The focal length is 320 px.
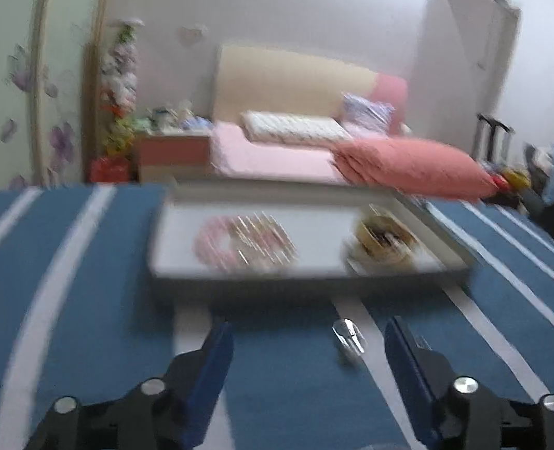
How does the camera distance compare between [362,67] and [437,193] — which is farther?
[362,67]

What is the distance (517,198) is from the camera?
74.60 inches

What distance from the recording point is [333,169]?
1.600 m

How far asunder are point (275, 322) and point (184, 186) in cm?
22.9

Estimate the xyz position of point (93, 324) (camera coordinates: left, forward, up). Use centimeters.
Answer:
(14.2, 20.5, -7.2)

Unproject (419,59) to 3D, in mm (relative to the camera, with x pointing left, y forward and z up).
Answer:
(-1154, 2236, 1424)

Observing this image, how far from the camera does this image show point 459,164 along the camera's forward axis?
4.252 feet

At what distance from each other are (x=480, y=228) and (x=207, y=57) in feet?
6.697

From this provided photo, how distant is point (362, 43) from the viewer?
210.2 cm

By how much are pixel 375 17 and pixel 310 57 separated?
0.661 meters

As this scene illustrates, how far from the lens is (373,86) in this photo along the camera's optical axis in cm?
220.9

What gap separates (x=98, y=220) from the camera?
335 mm

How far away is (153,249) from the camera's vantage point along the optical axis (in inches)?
9.81

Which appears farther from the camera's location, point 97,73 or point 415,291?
point 97,73

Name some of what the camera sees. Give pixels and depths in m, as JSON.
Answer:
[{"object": "grey tray", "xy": [311, 278], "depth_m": 0.243}]

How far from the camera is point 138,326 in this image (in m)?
0.213

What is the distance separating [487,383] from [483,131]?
9.099 feet

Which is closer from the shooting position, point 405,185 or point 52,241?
point 52,241
